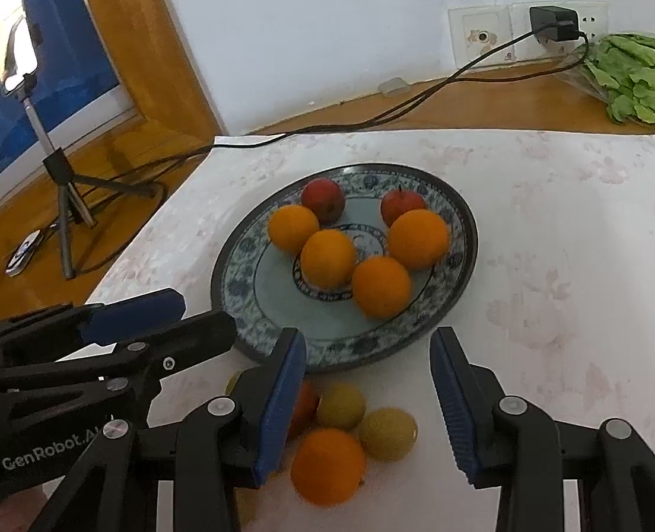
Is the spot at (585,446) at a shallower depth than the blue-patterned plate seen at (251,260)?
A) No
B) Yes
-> B)
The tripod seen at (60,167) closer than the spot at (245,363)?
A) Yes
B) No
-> B)
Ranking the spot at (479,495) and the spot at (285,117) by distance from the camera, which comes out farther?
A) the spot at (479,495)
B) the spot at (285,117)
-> B)
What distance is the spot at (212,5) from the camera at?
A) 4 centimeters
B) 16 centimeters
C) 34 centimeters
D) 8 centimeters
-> C)
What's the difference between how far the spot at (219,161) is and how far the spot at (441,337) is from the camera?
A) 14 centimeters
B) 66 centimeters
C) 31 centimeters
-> C)
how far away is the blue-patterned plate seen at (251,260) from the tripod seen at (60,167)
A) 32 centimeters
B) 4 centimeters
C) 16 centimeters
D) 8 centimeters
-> A)
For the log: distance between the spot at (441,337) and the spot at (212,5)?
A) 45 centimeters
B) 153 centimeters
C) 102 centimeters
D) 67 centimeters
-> A)
